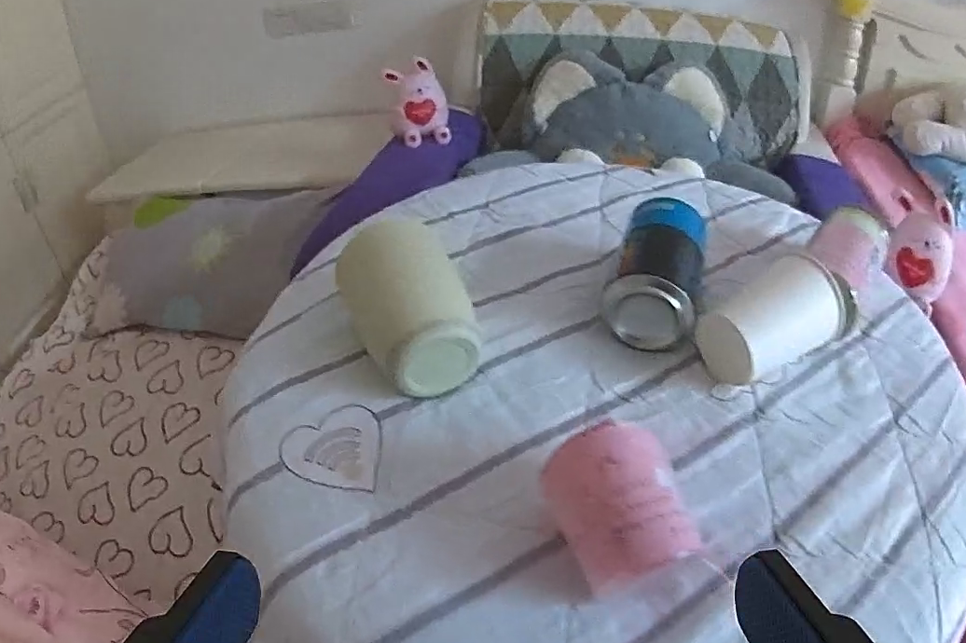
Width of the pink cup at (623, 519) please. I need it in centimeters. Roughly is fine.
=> Approximately 6 centimeters.
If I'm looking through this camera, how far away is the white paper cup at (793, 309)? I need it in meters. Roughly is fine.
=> Approximately 0.33 meters.
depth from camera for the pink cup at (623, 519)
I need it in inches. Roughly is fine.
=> Approximately 9 inches.
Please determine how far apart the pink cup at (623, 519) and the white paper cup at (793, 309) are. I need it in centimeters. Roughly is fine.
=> Approximately 19 centimeters.
